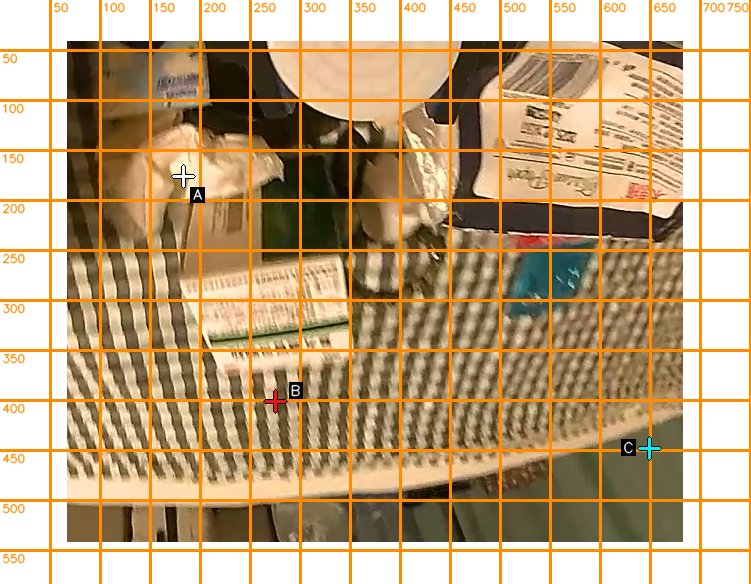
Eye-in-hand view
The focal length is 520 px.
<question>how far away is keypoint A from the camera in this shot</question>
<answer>0.227 m</answer>
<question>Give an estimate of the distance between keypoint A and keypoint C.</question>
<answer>1.410 m</answer>
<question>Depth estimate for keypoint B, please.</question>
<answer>0.429 m</answer>
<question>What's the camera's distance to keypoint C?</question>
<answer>1.238 m</answer>
